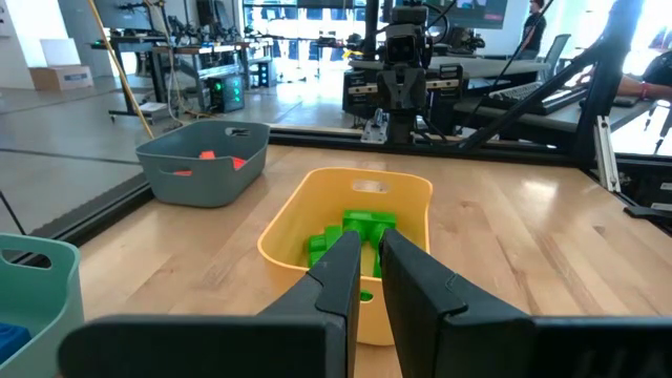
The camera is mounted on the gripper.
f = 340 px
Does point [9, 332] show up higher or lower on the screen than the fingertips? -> lower
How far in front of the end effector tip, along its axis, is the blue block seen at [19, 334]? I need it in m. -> 0.099 m
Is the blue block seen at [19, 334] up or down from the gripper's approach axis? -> down
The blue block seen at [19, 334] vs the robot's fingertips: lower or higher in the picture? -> lower
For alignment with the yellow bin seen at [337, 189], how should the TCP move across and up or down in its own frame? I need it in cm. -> left: 1.3 cm / down: 8.6 cm
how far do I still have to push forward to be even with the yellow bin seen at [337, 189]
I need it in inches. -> 11.9 in
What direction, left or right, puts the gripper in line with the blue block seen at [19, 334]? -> left
